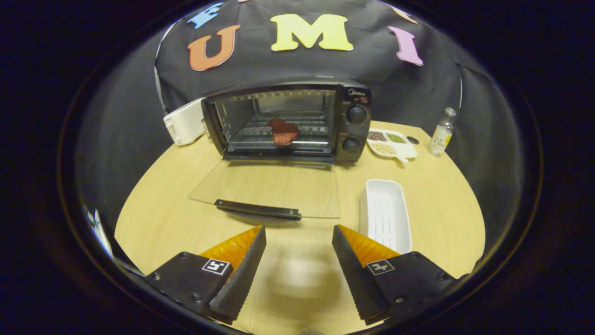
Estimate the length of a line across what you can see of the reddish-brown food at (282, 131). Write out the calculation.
True size: about 6.0 cm
Edge pixels: (272, 134), (297, 127)
Apparent size = sqrt((297 - 272)^2 + (134 - 127)^2) = 26 px
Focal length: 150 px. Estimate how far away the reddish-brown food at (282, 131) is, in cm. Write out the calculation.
Distance from the camera = focal length * true size / apparent size = 150 * 6.0 / 26 = 34.6 cm
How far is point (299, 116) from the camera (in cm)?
46.8
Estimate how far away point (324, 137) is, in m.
0.348
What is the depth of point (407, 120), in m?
0.619
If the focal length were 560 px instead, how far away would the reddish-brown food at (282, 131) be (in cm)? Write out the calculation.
Distance from the camera = focal length * true size / apparent size = 560 * 6.0 / 26 = 129.2 cm
